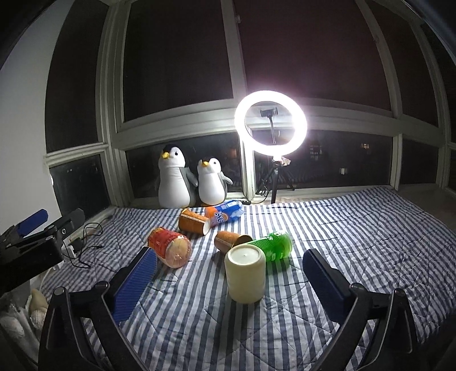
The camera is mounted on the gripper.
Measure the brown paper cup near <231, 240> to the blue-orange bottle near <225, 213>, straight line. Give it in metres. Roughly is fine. 0.20 metres
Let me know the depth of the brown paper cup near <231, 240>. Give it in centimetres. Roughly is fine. 40 centimetres
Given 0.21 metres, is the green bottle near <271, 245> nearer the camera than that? no
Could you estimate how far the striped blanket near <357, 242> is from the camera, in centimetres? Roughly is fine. 39 centimetres
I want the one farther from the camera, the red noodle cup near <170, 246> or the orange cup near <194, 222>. the orange cup
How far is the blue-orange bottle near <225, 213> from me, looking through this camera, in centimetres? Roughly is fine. 60 centimetres
